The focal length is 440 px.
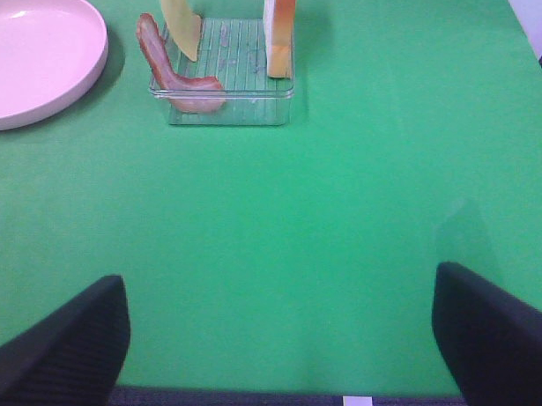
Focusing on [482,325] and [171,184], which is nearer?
[482,325]

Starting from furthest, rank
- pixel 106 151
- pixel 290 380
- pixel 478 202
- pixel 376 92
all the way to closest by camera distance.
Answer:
pixel 376 92
pixel 106 151
pixel 478 202
pixel 290 380

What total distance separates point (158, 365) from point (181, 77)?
24.5 cm

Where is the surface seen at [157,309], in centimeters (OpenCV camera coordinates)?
(-8.6, 8.0, 33.7)

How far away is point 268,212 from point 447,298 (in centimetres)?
27.4

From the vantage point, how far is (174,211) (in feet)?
1.255

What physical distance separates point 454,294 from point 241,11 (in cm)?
50.3

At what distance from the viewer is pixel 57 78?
46.2 cm

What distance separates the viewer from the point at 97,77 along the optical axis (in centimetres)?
45.8

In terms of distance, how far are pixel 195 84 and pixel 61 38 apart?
20.3 centimetres

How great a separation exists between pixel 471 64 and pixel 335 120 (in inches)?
6.89

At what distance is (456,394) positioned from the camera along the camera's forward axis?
1.001 feet

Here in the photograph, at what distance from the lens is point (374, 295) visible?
0.342 meters

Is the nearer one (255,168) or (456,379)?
(456,379)

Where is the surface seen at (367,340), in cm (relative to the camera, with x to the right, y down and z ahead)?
(7.0, 9.9, 32.4)

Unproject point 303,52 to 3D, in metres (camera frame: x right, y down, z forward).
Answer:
(0.037, -0.170, 0.492)

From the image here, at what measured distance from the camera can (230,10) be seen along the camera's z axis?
53.4cm

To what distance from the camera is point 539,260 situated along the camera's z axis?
35.7 cm

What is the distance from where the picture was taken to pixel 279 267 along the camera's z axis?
0.355 meters

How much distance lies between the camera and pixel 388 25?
515 millimetres

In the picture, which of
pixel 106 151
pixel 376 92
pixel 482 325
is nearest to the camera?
pixel 482 325

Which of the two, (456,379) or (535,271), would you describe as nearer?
(456,379)

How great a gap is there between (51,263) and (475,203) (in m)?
0.357
